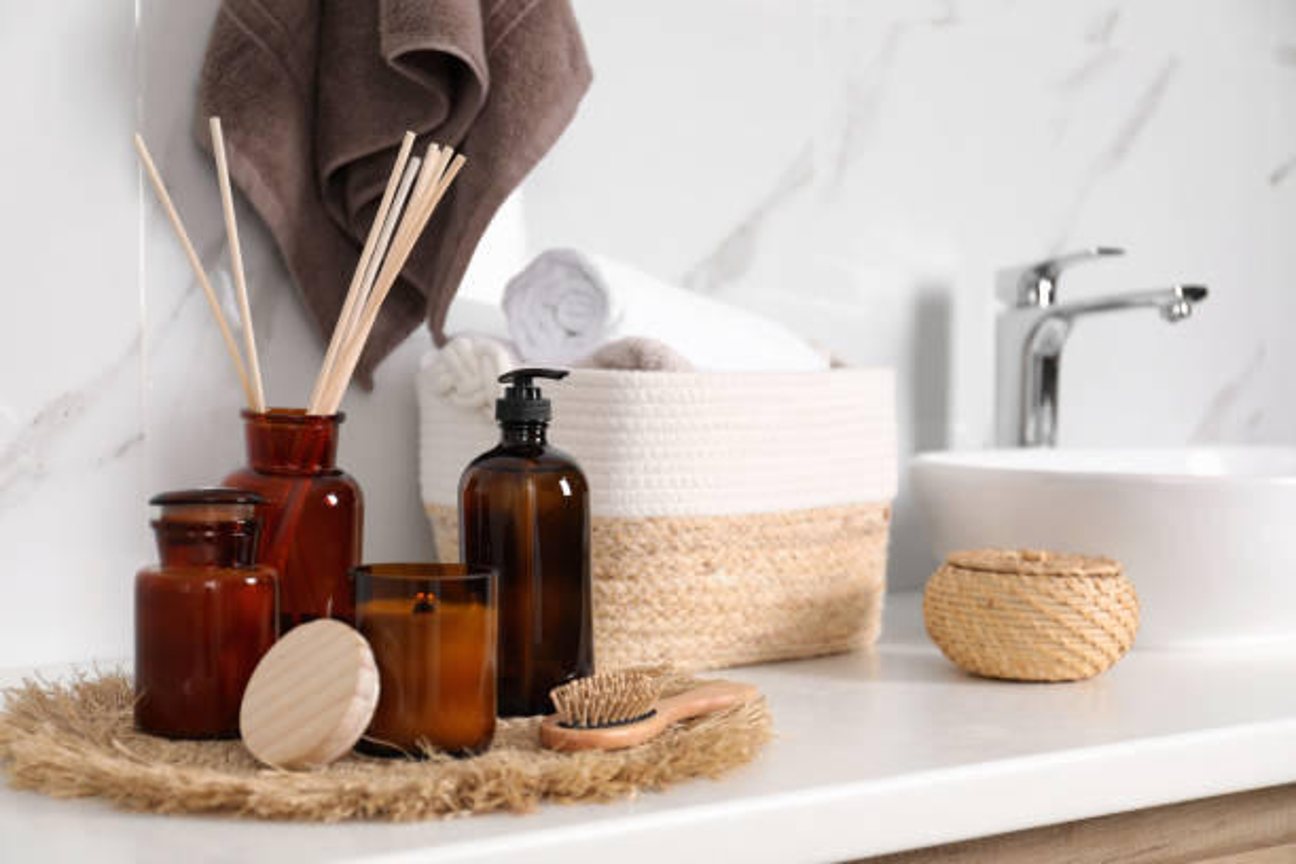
1. From this photo, how wide is the wooden brush?
[A] 0.02 m [B] 0.04 m
[B] 0.04 m
2. Tell me if the amber glass soap dispenser would slide into a 0.051 m opening without touching the sides.
[A] Yes [B] No
[B] No
3. What's the overall length of the amber glass soap dispenser?
[A] 0.10 m [B] 0.20 m [C] 0.78 m [D] 0.40 m
[B] 0.20 m
4. how long the woven rope basket seen at (712,509) in real life
[A] 0.31 m [B] 0.22 m
[A] 0.31 m
5. Of the rolled white towel seen at (640,306) and the wooden brush, which is a longer way from the camera?
[A] the wooden brush [B] the rolled white towel
[B] the rolled white towel
